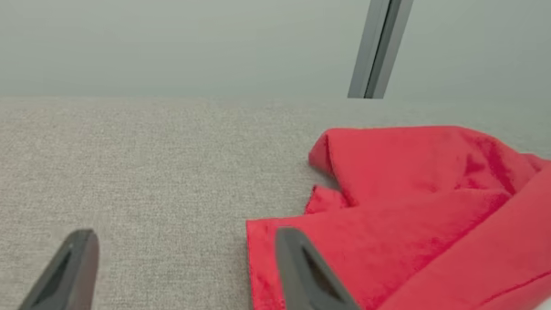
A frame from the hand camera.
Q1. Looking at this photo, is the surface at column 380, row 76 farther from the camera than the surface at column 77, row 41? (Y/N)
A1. Y.

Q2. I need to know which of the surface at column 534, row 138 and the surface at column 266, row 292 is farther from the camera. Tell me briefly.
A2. The surface at column 534, row 138.

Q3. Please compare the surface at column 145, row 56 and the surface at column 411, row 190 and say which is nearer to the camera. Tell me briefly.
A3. Should be the surface at column 411, row 190.

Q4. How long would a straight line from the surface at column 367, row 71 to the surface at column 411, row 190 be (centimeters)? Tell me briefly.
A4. 53.7cm

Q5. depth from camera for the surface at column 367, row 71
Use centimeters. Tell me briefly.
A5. Roughly 76.9cm from the viewpoint.

